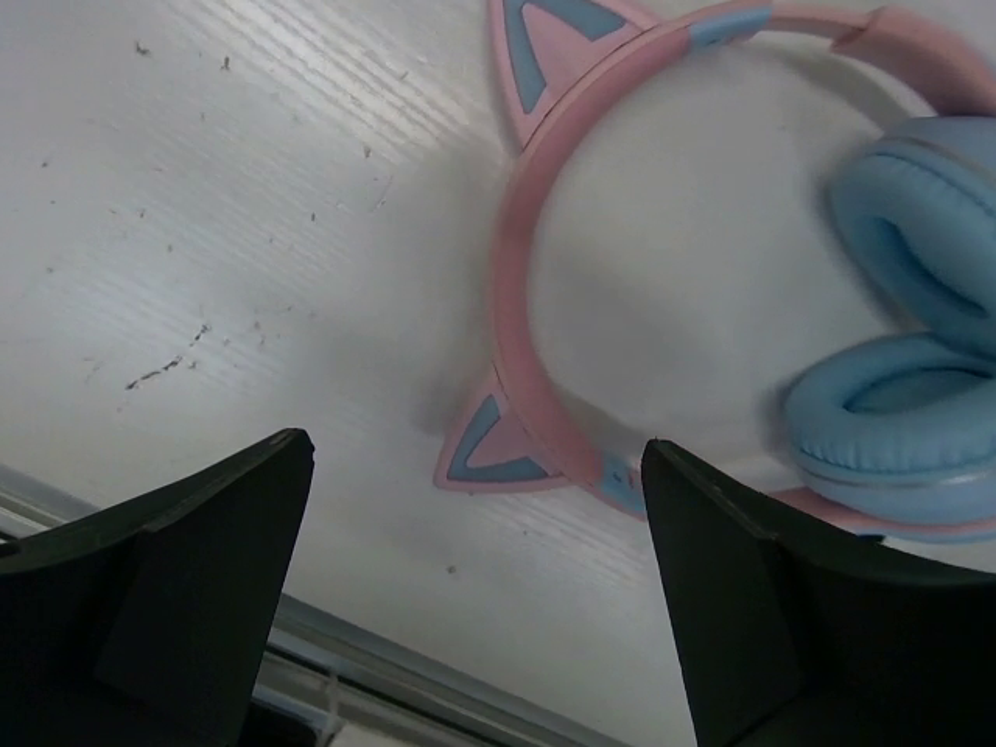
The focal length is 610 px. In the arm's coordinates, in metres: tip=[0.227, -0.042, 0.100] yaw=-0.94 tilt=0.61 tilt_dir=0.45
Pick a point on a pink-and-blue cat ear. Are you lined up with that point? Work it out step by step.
Pink-and-blue cat ear: pixel (489, 455)
Where the gripper would land if it went straight down: (454, 359)
Gap right in the picture ≈ 0.012 m
Gap up in the picture ≈ -0.031 m
Picture right, in the arm's axes = (cos(yaw), sin(yaw)) = (cos(-0.94), sin(-0.94)) = (0.590, -0.808)
Picture up, in the arm's axes = (-sin(yaw), cos(yaw)) = (0.808, 0.590)
Move = gap right · picture right + gap up · picture up = 0.012 · (0.590, -0.808) + (-0.031) · (0.808, 0.590) = (-0.018, -0.028) m
Target = tip + move = (0.227, -0.042) + (-0.018, -0.028) = (0.209, -0.070) m
Distance to move = √((-0.018)² + (-0.028)²) = 0.033 m
Lined up (within 0.02 m)? 0.033 ≥ 0.02, so no
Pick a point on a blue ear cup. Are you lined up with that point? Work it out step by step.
Blue ear cup: pixel (890, 419)
Where the gripper would land if it went straight down: (454, 359)
Gap right in the picture ≈ 0.137 m
Gap up in the picture ≈ -0.008 m
Picture right, in the arm's axes = (cos(yaw), sin(yaw)) = (cos(-0.94), sin(-0.94)) = (0.590, -0.808)
Picture up, in the arm's axes = (-sin(yaw), cos(yaw)) = (0.808, 0.590)
Move = gap right · picture right + gap up · picture up = 0.137 · (0.590, -0.808) + (-0.008) · (0.808, 0.590) = (0.074, -0.115) m
Target = tip + move = (0.227, -0.042) + (0.074, -0.115) = (0.301, -0.157) m
Distance to move = √(0.074² + (-0.115)²) = 0.137 m
Lined up (within 0.02 m)? 0.137 ≥ 0.02, so no
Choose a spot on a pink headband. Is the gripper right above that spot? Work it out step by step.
Pink headband: pixel (571, 55)
Where the gripper would land if it went straight down: (454, 359)
Gap right in the picture ≈ 0.037 m
Gap up in the picture ≈ 0.102 m
Picture right, in the arm's axes = (cos(yaw), sin(yaw)) = (cos(-0.94), sin(-0.94)) = (0.590, -0.808)
Picture up, in the arm's axes = (-sin(yaw), cos(yaw)) = (0.808, 0.590)
Move = gap right · picture right + gap up · picture up = 0.037 · (0.590, -0.808) + 0.102 · (0.808, 0.590) = (0.104, 0.030) m
Target = tip + move = (0.227, -0.042) + (0.104, 0.030) = (0.331, -0.012) m
Distance to move = √(0.104² + 0.030²) = 0.108 m
Lined up (within 0.02 m)? 0.108 ≥ 0.02, so no
